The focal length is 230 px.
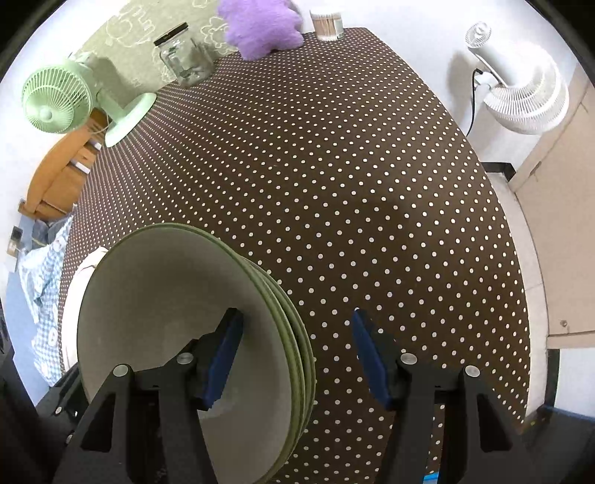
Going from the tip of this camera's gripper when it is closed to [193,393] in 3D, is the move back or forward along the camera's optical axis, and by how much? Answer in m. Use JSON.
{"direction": "back", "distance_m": 0.069}

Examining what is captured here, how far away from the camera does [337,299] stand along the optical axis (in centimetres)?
16.2

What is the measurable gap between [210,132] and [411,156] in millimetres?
242

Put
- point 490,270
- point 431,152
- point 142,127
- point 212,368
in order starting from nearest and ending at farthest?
point 212,368
point 490,270
point 431,152
point 142,127

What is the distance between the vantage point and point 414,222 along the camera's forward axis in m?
0.163

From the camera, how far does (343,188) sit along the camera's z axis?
0.608 feet

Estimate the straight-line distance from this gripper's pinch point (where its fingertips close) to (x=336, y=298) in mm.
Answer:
43

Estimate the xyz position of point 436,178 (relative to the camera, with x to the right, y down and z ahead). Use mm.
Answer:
(125, -68, 169)

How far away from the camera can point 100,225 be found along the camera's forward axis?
0.886 ft

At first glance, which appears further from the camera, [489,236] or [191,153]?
[191,153]

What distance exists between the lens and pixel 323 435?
13.2cm

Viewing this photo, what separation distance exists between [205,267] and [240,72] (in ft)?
1.255

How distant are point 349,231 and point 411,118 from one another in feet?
0.511

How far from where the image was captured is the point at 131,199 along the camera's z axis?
256 mm

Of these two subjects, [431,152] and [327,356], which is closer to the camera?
[327,356]

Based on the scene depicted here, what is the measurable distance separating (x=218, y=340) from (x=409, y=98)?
305 millimetres

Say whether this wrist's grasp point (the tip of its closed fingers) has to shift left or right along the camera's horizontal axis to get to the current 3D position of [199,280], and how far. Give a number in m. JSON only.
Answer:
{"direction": "left", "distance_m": 0.051}

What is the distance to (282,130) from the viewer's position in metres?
0.222

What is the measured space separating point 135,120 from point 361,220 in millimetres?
516

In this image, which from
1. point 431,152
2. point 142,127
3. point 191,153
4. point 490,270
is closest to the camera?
point 490,270

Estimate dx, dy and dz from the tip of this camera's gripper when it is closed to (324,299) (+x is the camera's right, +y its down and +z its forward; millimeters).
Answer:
(19, -4, 35)

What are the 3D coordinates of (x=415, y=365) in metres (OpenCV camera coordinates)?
(0.043, 0.040, 0.067)

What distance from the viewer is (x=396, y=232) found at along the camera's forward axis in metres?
0.165

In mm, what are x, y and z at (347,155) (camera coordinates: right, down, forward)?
(47, -92, 195)

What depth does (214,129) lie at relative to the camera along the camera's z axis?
0.254 m

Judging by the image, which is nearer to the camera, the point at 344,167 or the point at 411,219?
the point at 411,219
